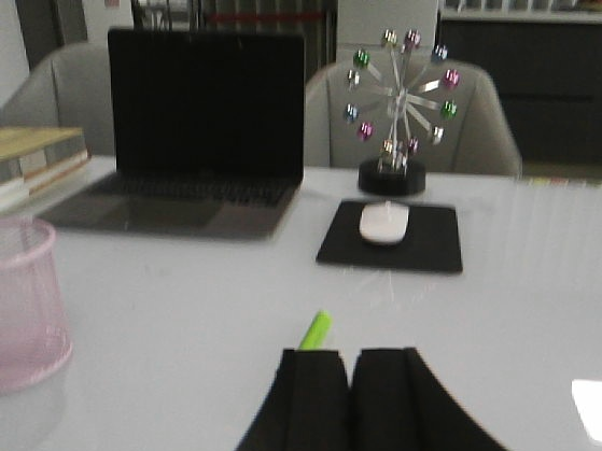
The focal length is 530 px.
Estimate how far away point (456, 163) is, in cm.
100.8
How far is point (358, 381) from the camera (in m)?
0.105
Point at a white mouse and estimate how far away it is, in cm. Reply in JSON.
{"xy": [383, 221], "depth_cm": 64.8}
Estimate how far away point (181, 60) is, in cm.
79.8
